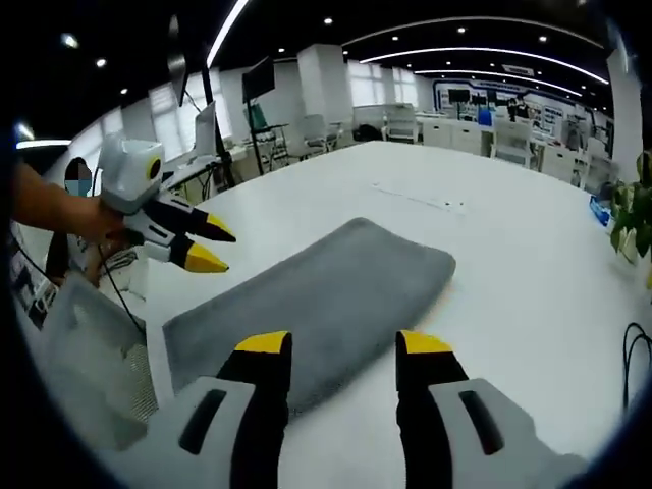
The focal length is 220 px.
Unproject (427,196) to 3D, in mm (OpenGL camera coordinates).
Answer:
(213, 100, -463)

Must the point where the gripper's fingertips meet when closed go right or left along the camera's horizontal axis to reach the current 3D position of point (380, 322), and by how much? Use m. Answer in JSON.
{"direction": "right", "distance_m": 0.033}

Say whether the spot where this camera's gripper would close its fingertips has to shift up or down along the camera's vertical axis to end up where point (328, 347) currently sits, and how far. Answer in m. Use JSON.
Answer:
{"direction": "down", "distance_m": 0.048}

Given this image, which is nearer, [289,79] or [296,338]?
[296,338]

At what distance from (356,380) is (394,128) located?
310.3cm

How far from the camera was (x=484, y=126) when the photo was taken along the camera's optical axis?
6.582 feet

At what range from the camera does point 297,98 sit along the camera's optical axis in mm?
4302

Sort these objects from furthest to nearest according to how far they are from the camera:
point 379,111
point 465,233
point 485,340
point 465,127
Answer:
1. point 379,111
2. point 465,127
3. point 465,233
4. point 485,340

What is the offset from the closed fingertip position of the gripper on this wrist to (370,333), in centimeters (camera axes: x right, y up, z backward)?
(2.2, -3.6, -6.4)

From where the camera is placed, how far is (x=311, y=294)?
247 millimetres

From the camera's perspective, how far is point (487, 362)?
147mm

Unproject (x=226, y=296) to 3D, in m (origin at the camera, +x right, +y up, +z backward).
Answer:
(-0.147, -0.078, -0.257)

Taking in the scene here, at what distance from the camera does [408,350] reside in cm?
8.0

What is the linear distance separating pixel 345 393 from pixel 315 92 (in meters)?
4.836

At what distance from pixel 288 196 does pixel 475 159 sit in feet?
2.446

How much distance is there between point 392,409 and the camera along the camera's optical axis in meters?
0.137

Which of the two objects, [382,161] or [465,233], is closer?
[465,233]

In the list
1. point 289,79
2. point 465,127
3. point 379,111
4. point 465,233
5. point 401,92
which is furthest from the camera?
point 401,92

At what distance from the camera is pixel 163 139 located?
2.946 metres

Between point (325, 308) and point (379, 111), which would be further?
point (379, 111)

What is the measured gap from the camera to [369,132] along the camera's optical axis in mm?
2576

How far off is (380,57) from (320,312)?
6.525m

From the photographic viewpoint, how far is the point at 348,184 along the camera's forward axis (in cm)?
58.6

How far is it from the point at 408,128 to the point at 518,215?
273.0 cm

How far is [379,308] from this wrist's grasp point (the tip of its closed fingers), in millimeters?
96

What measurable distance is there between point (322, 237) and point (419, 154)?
0.679 metres

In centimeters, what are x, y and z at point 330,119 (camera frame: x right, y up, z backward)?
(-11.0, 250.6, -403.7)
